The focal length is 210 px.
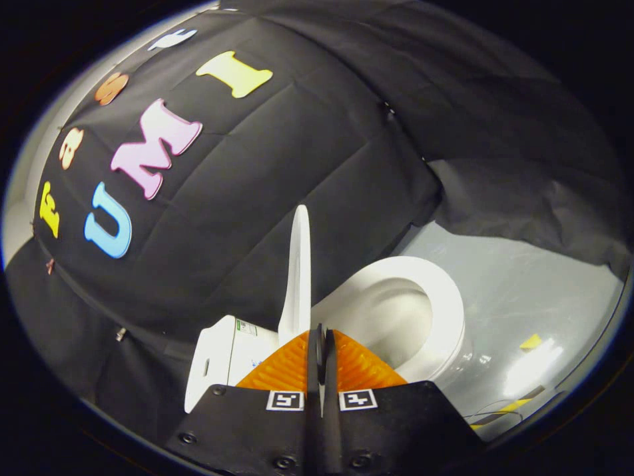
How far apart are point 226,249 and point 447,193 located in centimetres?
113.6

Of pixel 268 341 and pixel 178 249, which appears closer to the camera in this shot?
pixel 268 341

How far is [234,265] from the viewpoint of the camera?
848 mm

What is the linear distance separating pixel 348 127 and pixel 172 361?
1668 millimetres

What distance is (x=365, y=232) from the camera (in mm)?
971

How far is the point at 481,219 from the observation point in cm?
85.2

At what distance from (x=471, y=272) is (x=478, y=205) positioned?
1.343 ft

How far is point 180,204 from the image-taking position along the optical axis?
67.5cm

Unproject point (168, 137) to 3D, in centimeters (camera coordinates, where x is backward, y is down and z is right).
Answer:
(-54.7, -42.3, -54.5)

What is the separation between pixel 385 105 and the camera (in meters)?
0.712

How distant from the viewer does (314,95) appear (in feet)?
2.056

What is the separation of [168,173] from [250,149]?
0.323 meters

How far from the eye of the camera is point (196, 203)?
694 mm

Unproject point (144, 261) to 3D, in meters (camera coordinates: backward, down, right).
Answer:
(-0.696, 0.109, -0.753)

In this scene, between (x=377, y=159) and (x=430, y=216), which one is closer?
(x=377, y=159)

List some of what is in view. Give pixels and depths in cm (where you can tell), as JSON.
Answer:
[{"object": "tank", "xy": [224, 358]}, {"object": "floor", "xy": [523, 292]}, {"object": "booth wall", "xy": [264, 178], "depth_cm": 73.4}, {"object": "toilet lid", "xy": [298, 271]}, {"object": "seat", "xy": [440, 312]}]

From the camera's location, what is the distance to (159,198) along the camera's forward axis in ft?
2.078

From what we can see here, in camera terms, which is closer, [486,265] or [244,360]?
[244,360]
